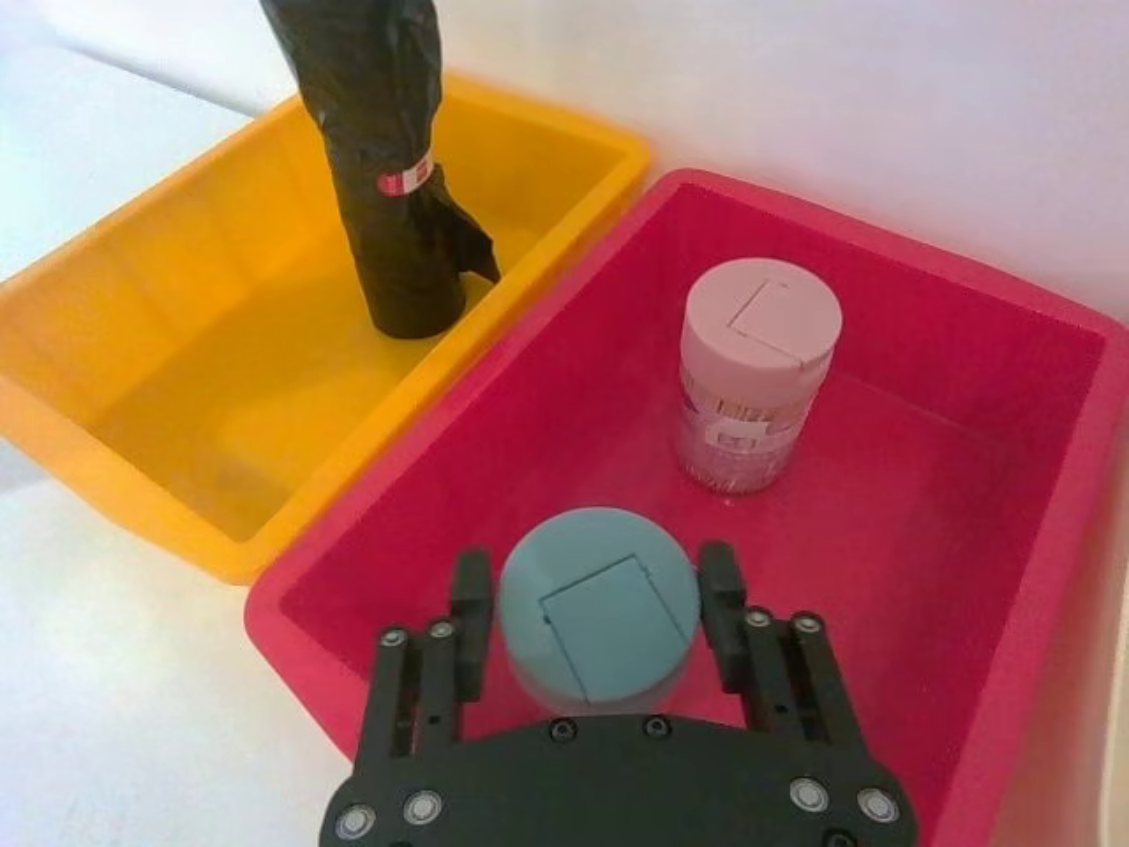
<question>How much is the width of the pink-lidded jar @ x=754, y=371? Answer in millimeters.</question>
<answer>48 mm.</answer>
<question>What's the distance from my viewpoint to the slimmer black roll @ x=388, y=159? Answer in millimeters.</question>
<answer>253 mm.</answer>
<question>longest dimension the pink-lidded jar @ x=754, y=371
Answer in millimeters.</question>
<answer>89 mm.</answer>
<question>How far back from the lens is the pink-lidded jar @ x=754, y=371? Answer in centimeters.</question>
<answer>21.4 cm.</answer>
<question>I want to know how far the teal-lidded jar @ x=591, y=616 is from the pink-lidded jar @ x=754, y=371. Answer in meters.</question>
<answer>0.096 m.</answer>
